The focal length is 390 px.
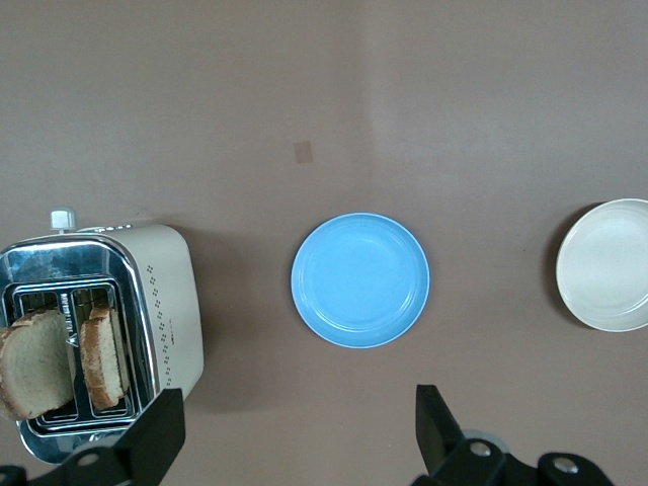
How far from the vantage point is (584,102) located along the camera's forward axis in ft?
1.839

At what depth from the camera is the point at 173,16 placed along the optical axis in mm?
534

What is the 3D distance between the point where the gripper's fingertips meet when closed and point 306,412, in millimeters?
489

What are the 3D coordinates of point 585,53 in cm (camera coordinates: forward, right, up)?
(55.2, 36.7, 27.6)

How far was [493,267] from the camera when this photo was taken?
58.9 cm

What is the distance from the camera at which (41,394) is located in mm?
394

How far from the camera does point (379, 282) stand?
0.581m

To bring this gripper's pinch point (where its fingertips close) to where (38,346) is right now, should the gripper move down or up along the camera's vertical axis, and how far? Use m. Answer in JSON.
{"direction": "down", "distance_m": 0.038}

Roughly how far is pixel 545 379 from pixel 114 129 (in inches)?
29.44

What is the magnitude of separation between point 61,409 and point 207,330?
20.8 cm

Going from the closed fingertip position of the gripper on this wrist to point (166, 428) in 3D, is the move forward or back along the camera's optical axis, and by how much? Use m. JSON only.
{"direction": "back", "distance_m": 0.031}

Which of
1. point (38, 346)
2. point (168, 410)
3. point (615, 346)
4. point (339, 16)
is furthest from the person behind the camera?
point (615, 346)

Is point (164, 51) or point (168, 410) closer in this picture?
point (168, 410)

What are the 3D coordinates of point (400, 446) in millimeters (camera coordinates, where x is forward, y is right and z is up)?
(622, 117, -317)

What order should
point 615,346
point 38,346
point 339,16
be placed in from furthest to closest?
point 615,346 > point 339,16 > point 38,346

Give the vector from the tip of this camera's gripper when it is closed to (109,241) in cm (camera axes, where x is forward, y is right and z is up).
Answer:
(23.2, -21.0, 6.8)

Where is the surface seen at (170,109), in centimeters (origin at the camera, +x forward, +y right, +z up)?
(54.9, -22.1, 19.4)

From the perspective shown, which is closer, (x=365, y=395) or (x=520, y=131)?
(x=520, y=131)

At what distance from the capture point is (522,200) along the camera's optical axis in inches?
22.71

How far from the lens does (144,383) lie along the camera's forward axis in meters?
0.417

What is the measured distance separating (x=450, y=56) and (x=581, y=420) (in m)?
0.600

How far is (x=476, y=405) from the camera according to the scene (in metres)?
0.616

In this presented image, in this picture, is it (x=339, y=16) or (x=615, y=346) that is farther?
(x=615, y=346)

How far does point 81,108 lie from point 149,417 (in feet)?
1.864

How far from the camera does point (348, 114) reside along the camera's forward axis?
21.88 inches

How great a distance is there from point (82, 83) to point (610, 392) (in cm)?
91.7

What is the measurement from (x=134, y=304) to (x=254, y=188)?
23.7cm
